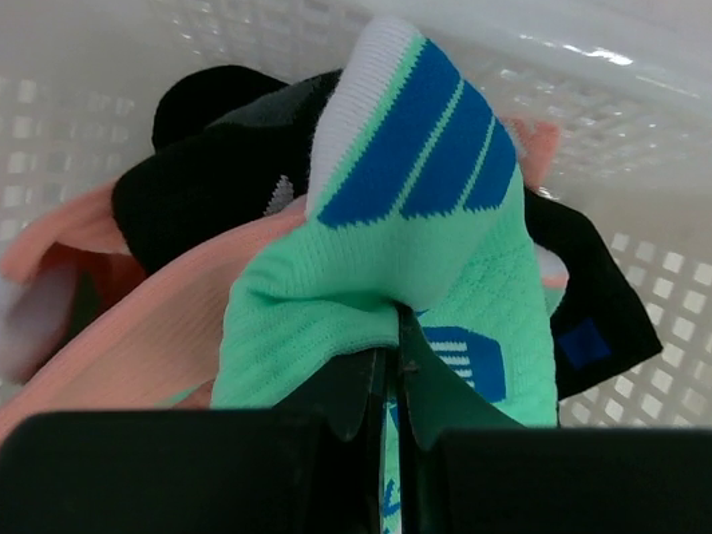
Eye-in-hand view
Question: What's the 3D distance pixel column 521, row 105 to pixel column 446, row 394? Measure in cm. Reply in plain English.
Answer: The distance separating pixel column 521, row 105 and pixel column 446, row 394 is roughly 9.7 cm.

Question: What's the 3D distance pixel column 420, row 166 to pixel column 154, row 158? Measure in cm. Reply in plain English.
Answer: The distance separating pixel column 420, row 166 and pixel column 154, row 158 is roughly 7.5 cm.

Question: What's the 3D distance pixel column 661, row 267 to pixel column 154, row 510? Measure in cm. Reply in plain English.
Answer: The distance separating pixel column 661, row 267 and pixel column 154, row 510 is roughly 20.2 cm.

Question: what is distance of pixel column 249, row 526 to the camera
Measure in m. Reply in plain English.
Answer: From the viewpoint of this photo, pixel column 249, row 526 is 0.031 m away.

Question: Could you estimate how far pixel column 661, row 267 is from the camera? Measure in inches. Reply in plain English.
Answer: Pixel column 661, row 267 has a depth from the camera of 7.4 in.

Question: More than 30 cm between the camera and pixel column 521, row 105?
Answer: no

